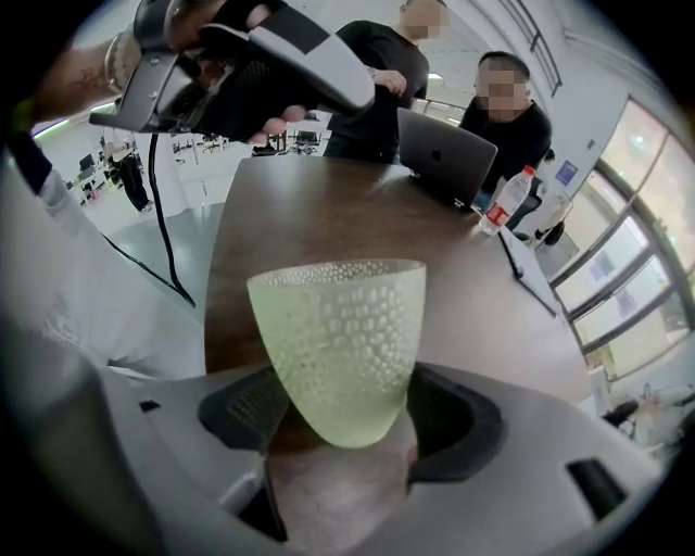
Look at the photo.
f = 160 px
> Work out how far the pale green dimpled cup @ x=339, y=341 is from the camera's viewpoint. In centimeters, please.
roughly 4.9 cm
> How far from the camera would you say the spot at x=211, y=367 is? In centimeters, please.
roughly 9.9 cm
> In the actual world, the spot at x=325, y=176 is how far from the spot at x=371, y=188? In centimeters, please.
roughly 11.9 cm
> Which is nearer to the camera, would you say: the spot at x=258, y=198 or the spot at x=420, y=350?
the spot at x=420, y=350
